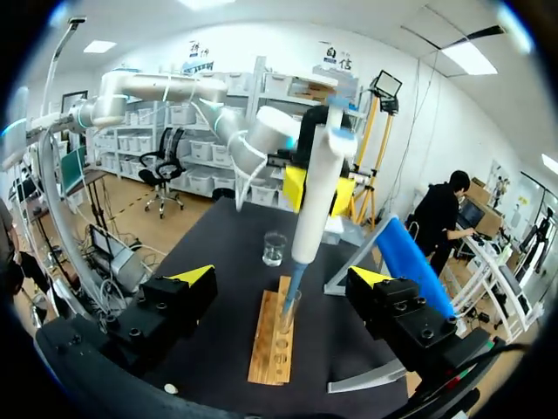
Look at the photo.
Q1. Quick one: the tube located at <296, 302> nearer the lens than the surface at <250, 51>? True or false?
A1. True

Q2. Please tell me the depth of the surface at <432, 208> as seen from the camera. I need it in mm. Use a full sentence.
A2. In camera coordinates, the surface at <432, 208> has a depth of 1163 millimeters.

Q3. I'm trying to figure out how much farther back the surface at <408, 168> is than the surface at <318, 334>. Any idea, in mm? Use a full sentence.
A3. How much farther the surface at <408, 168> is than the surface at <318, 334> from the camera: 1841 millimeters.

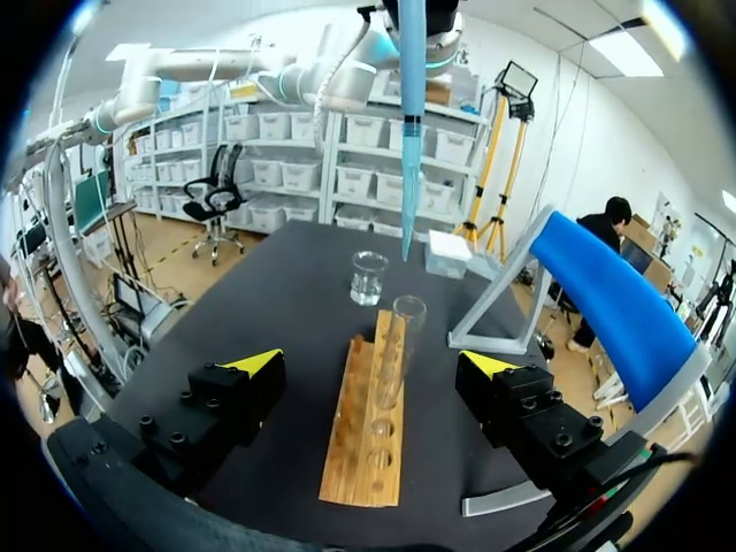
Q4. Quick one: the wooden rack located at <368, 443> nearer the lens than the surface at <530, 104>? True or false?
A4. True

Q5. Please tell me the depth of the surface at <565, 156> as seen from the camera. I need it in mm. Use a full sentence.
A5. In camera coordinates, the surface at <565, 156> has a depth of 1757 millimeters.

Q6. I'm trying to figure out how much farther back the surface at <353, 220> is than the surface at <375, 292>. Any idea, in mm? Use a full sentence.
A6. How much farther the surface at <353, 220> is than the surface at <375, 292> from the camera: 1596 millimeters.

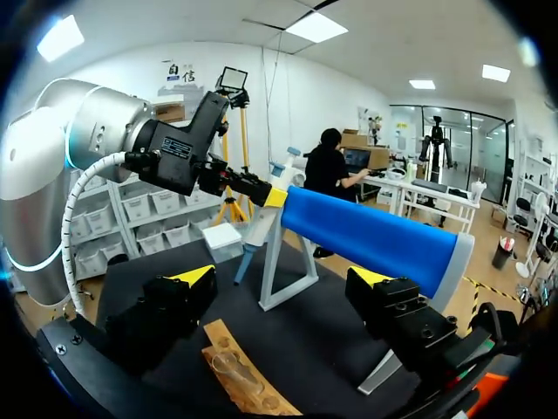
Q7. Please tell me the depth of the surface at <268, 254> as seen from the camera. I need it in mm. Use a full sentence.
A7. In camera coordinates, the surface at <268, 254> has a depth of 337 millimeters.

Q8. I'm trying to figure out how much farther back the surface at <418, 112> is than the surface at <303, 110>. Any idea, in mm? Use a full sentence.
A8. How much farther the surface at <418, 112> is than the surface at <303, 110> from the camera: 1014 millimeters.

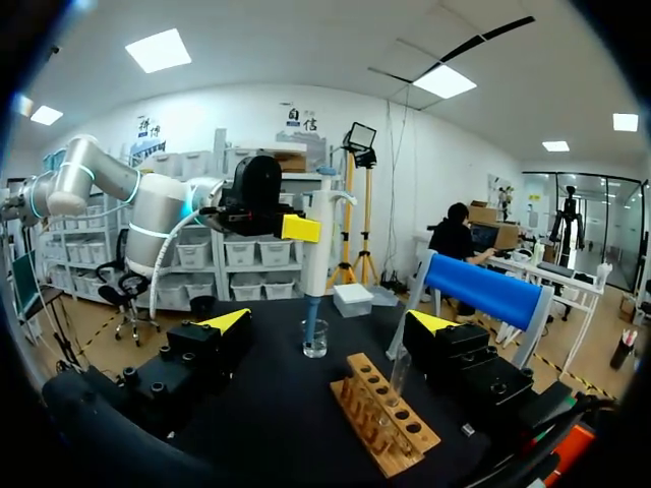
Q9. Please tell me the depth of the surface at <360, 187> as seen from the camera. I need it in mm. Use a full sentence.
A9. In camera coordinates, the surface at <360, 187> has a depth of 2550 millimeters.

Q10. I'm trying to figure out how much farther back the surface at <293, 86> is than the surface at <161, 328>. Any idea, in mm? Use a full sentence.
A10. How much farther the surface at <293, 86> is than the surface at <161, 328> from the camera: 732 millimeters.

